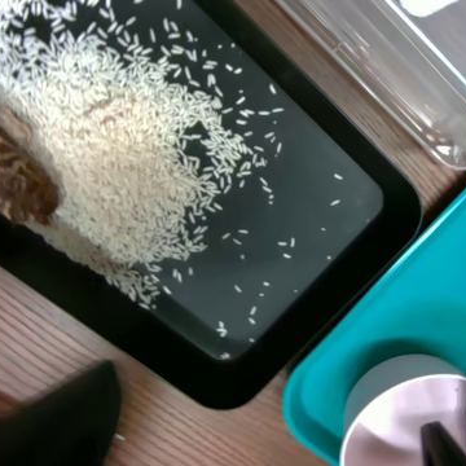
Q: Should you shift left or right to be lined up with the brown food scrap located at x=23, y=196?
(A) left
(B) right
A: (A) left
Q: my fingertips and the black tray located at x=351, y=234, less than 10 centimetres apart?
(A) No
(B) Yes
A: (A) No
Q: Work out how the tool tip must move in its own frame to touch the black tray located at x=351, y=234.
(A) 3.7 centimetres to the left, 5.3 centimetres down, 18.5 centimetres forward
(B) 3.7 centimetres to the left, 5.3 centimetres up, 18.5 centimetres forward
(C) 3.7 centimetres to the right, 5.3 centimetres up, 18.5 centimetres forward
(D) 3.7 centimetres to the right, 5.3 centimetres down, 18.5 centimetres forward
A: (D) 3.7 centimetres to the right, 5.3 centimetres down, 18.5 centimetres forward
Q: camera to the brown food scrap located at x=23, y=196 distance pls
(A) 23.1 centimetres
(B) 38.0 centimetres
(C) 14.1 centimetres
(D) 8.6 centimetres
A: (A) 23.1 centimetres
